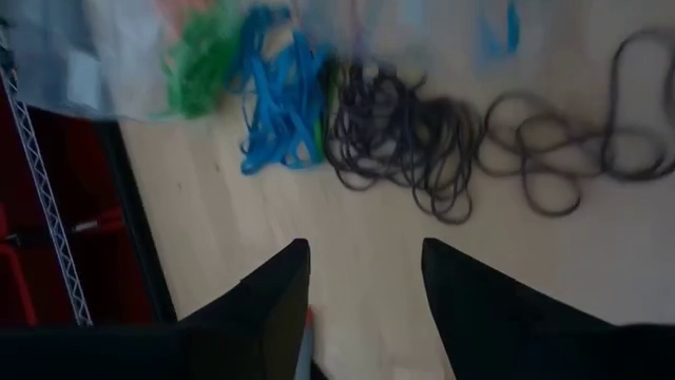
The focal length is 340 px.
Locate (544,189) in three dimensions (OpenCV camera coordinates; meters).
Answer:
(0.120, -0.002, 0.199)

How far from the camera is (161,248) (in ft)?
1.418

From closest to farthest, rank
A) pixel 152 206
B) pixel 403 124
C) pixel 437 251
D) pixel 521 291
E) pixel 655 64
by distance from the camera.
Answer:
pixel 521 291 < pixel 437 251 < pixel 655 64 < pixel 403 124 < pixel 152 206

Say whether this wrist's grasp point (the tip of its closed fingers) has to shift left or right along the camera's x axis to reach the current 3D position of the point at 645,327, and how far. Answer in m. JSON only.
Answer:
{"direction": "right", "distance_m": 0.024}

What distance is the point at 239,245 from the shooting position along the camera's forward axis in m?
0.351

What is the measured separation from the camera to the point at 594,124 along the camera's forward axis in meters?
0.182

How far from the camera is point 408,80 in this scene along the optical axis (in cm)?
23.0

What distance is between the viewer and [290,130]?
27.4 centimetres

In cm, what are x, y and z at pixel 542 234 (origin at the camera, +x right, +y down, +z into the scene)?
(12.2, 2.5, 20.4)

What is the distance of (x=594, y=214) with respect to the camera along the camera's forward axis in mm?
189

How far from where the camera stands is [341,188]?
274mm

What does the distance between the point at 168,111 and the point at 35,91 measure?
0.102m

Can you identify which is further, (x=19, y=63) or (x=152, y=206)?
(x=152, y=206)

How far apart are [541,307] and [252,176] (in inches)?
11.38

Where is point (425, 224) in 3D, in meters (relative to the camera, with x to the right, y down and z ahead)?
(0.061, 0.022, 0.242)

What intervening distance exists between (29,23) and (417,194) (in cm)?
31.6

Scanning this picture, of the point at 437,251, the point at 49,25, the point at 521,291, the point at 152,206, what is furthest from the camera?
the point at 152,206

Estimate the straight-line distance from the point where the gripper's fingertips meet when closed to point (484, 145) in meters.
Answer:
0.139

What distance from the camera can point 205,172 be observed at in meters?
0.359

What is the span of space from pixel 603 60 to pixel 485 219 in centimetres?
10.5

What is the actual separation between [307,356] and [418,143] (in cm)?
22.0

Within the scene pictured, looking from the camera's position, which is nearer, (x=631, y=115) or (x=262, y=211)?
(x=631, y=115)

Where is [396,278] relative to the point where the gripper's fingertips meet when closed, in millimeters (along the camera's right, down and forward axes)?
(33, 47, 153)

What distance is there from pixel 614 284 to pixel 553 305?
0.172 m

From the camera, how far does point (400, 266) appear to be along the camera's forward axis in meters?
0.259

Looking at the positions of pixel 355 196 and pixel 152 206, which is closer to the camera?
pixel 355 196

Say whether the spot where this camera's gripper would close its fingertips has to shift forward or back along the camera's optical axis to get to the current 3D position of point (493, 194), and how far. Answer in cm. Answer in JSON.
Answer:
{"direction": "forward", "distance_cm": 10.5}
